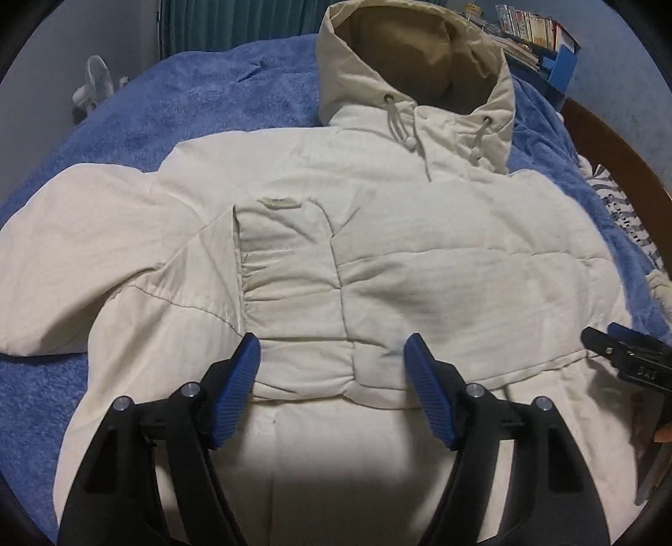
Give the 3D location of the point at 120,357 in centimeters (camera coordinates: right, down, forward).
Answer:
(-9.6, 3.7, 8.1)

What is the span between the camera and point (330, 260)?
0.458ft

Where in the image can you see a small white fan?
(95, 84)

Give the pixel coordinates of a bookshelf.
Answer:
[534,33]

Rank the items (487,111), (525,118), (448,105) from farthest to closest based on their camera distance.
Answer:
(525,118) > (448,105) > (487,111)

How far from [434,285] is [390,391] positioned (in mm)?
59

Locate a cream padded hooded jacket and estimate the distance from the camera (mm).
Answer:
(378, 234), 146 mm

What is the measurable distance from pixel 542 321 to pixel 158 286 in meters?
0.220

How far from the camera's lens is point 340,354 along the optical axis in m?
0.118

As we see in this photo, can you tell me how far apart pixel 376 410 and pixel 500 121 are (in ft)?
1.178

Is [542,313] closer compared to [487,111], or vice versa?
[542,313]

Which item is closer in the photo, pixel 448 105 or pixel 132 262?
pixel 132 262

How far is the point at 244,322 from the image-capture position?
12.1 cm

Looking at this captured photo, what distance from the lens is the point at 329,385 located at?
109 millimetres

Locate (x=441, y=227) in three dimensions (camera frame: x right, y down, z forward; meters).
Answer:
(0.068, -0.030, 0.152)

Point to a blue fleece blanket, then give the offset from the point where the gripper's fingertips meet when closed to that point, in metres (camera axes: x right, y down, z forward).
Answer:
(189, 92), offset (-0.231, -0.324, 0.156)

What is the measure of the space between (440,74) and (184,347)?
0.417 m

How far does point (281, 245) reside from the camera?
0.143 metres

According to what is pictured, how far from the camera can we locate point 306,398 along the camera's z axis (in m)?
0.106

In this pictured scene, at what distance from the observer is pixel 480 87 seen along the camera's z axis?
25.2 cm

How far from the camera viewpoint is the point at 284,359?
0.113 meters
